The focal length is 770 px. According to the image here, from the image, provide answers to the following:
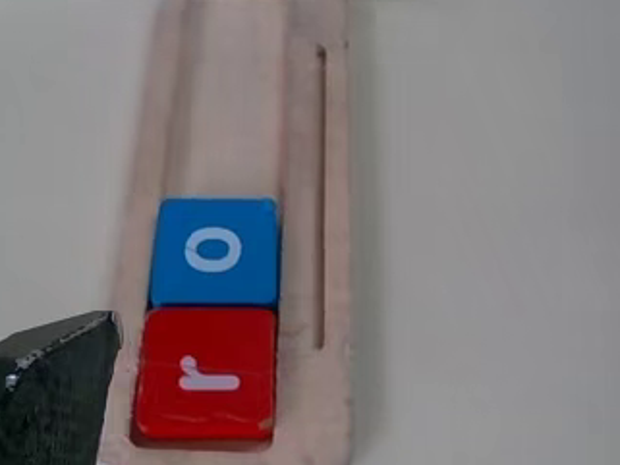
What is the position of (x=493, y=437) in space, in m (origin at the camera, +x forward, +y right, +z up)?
(0.178, 0.044, -0.049)

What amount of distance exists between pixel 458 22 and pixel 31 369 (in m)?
0.211

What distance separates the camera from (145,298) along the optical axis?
188 mm

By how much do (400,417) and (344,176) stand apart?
0.230 feet

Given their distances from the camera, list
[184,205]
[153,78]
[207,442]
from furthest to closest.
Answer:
[153,78]
[184,205]
[207,442]

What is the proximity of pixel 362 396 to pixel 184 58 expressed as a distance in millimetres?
117

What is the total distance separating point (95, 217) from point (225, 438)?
7.1 centimetres

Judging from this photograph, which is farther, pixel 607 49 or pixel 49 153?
pixel 607 49

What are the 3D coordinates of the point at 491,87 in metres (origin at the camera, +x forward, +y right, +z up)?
(0.239, 0.056, 0.045)

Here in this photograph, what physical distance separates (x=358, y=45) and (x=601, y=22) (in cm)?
8.5

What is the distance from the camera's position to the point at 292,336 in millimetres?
185

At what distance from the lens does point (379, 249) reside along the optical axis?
8.02 inches

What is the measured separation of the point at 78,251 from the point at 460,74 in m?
0.127

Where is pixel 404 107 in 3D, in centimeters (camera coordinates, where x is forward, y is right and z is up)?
(23.2, 2.8, 3.7)

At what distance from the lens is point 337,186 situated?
0.693 feet

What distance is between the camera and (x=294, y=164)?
21.3 cm

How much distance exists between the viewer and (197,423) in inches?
6.61

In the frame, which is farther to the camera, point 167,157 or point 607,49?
point 607,49

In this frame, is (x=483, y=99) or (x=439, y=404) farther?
(x=483, y=99)

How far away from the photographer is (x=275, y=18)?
246 mm

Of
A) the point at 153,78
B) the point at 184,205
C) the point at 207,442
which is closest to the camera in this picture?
the point at 207,442

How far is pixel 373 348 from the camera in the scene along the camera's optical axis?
7.42 inches

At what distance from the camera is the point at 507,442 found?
0.177 m
